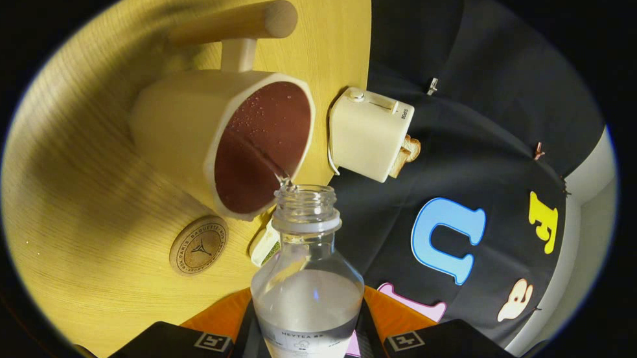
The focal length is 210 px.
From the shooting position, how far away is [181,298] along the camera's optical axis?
19.6 cm

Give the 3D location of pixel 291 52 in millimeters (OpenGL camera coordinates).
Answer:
(-31, 184, -222)

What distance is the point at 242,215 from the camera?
90 millimetres

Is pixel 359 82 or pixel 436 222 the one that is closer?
pixel 359 82

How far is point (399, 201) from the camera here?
27.59 inches

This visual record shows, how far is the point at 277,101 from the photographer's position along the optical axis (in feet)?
0.346

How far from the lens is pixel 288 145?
12.9 cm

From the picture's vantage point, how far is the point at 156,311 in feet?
0.497

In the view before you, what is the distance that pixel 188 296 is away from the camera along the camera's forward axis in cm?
20.9

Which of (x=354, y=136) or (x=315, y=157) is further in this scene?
(x=315, y=157)

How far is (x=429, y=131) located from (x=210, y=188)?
3.206 ft

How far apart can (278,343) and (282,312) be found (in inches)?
1.25

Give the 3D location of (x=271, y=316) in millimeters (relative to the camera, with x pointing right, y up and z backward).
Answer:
(-23, -79, -83)

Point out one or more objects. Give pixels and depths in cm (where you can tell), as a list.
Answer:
- wooden handle [235,24]
- cup [229,144]
- bottle [306,292]: 8.5 cm
- thin stream [271,163]
- table [86,202]
- cream toy toaster [368,134]: 40.5 cm

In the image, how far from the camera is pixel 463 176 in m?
0.730

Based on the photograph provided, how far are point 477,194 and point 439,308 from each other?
0.527 meters

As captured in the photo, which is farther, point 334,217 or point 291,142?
point 291,142

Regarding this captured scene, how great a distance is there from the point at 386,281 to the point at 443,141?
0.701 meters
